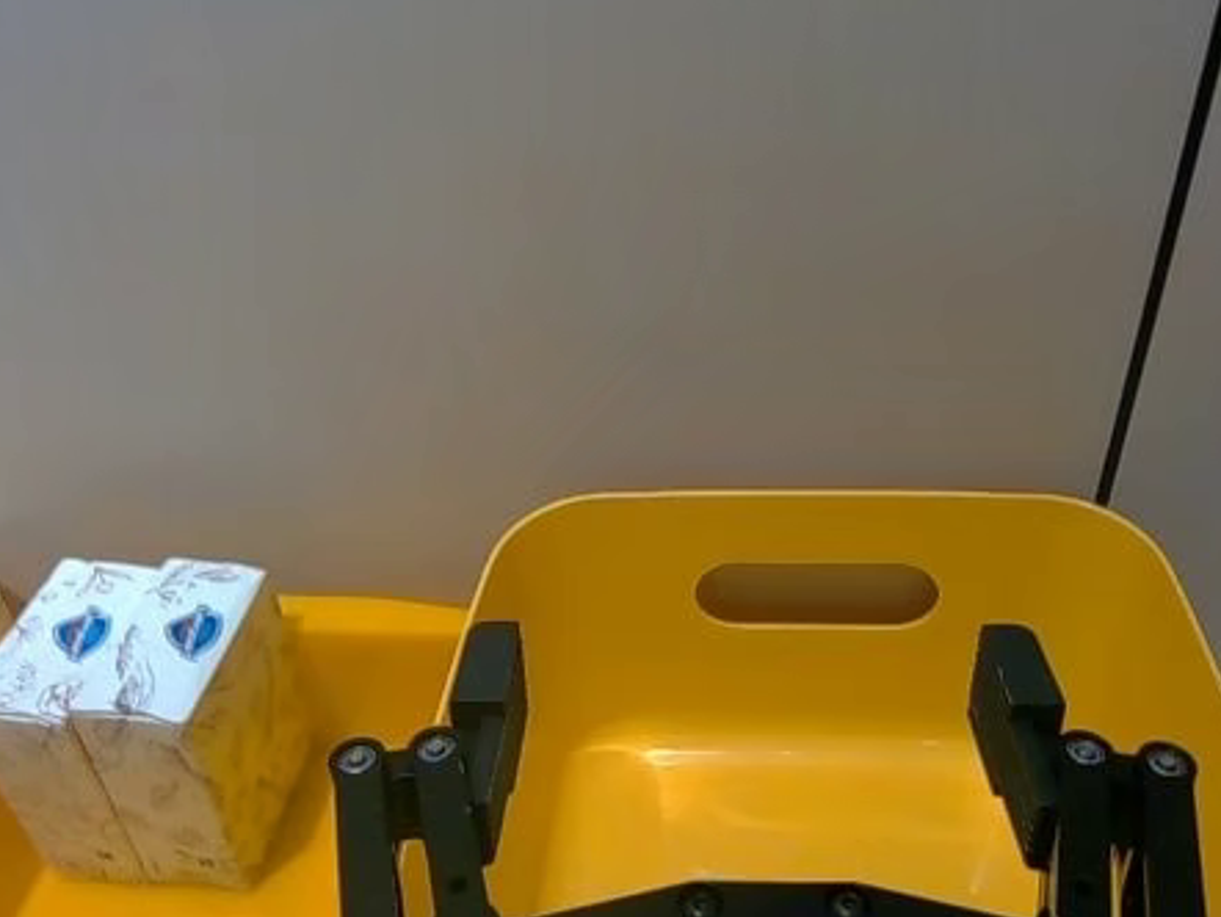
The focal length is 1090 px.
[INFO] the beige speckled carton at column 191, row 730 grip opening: 71 mm
